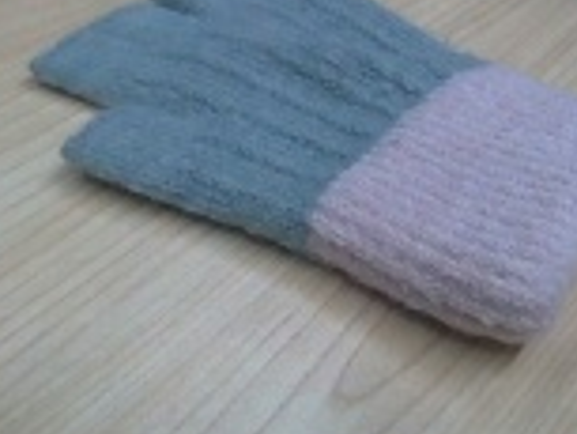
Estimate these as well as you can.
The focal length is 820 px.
<question>Tell me how far it is between the spot at pixel 47,349 and the spot at pixel 318,1. Give it in mm. Number only.</question>
<answer>133</answer>
<question>what is distance of the spot at pixel 477,167 to the camera
Give it in mm. Number only.</question>
<answer>177</answer>
<question>I'd like to know which is nearer the camera: the spot at pixel 47,349 or the spot at pixel 318,1.</question>
<answer>spot at pixel 47,349</answer>
<question>How far from the camera would you say the spot at pixel 511,428 is, in mm? Number only.</question>
<answer>152</answer>
<question>Any idea how far the spot at pixel 511,428 is from the spot at pixel 88,341, in mm? Number only.</question>
<answer>81</answer>
